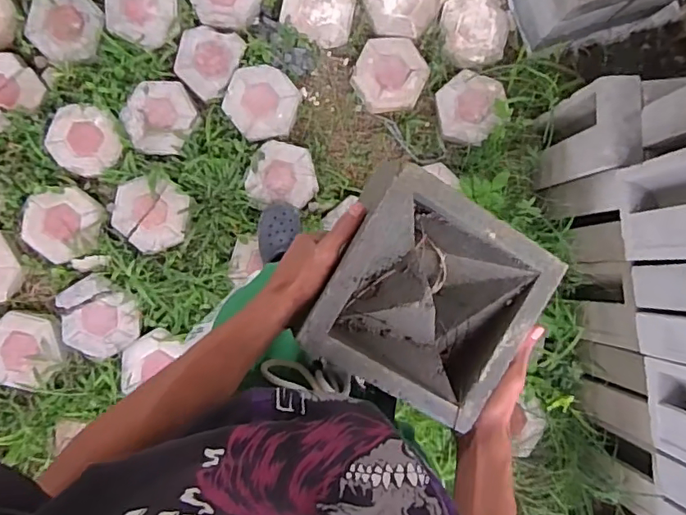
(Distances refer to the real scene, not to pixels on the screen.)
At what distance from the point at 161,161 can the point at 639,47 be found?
4.585 feet

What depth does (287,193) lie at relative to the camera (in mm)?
1443

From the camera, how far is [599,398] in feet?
4.334

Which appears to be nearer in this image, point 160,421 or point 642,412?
point 160,421

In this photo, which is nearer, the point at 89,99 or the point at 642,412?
the point at 642,412

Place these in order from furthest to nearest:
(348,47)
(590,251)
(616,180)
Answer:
(348,47)
(590,251)
(616,180)

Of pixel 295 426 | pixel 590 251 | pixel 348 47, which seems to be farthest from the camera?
pixel 348 47

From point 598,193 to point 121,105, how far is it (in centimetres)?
123.1

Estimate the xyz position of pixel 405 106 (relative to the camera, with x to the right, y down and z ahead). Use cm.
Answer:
(17.3, -42.0, 147.3)

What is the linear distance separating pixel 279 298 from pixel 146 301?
102.1 cm

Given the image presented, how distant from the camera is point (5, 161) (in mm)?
1379

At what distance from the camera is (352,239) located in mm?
501

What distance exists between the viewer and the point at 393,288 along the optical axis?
1.731 feet

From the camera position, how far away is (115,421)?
41.5 cm

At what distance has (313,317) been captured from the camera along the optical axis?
0.489m

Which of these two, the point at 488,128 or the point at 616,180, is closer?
the point at 616,180

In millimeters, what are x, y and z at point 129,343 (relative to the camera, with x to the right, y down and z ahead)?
(-561, 225, 1396)

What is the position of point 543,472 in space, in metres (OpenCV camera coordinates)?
(0.534, 0.572, 1.410)

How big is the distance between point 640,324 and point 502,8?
932mm

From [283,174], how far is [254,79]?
26.7 centimetres

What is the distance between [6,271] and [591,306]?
1.495 m

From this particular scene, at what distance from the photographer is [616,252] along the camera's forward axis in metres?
1.255

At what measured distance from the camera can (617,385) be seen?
125.4cm
